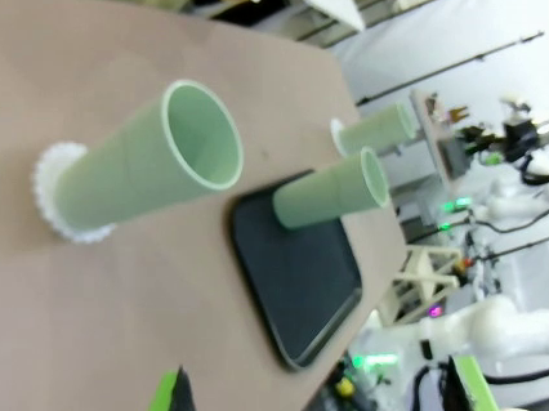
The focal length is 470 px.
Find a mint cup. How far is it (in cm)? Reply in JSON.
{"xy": [166, 152], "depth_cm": 31.0}
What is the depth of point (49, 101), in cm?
41.5
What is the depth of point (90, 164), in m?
0.362
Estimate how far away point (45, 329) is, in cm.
34.8
